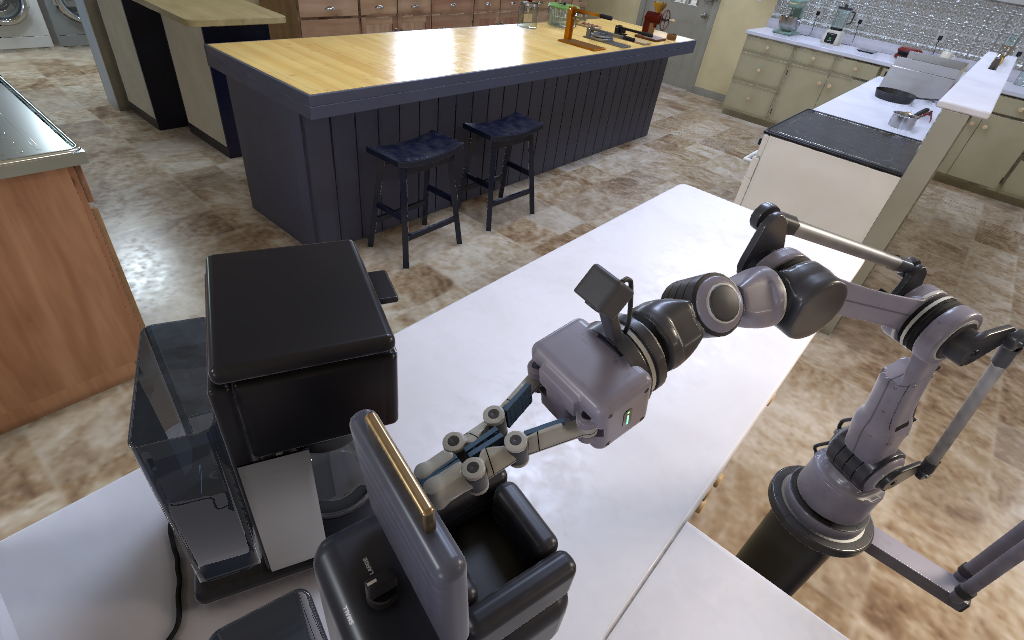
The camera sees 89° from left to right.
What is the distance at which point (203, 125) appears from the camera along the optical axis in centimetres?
384.9

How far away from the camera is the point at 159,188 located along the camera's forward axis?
331.7cm

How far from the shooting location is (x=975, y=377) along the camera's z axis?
2.771 metres

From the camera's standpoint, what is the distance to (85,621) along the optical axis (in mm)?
638

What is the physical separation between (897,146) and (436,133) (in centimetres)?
246.8

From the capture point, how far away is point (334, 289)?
57.8 centimetres

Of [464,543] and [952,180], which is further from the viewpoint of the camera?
[952,180]

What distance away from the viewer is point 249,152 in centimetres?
297.9

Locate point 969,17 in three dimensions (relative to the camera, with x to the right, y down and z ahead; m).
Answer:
(4.417, -2.921, 5.058)

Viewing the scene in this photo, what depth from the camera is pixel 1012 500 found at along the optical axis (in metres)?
2.141

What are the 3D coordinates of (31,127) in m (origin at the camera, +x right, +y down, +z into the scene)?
(-1.558, -0.624, 1.699)

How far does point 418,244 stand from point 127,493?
2490 millimetres

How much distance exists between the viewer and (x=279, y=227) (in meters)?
3.122

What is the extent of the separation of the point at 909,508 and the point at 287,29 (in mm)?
5334

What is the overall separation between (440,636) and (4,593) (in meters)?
0.677

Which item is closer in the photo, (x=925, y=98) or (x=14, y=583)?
(x=14, y=583)

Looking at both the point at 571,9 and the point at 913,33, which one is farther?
the point at 913,33

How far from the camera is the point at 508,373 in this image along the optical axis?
3.492ft

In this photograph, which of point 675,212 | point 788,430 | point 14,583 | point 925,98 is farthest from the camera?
point 925,98

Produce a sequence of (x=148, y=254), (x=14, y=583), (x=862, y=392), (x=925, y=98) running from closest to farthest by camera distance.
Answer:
(x=14, y=583) < (x=862, y=392) < (x=148, y=254) < (x=925, y=98)

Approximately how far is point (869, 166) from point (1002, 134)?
3.763m

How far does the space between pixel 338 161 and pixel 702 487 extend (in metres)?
2.480

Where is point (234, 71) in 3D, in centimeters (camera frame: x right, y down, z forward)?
(-137.0, -122.7, 258.6)
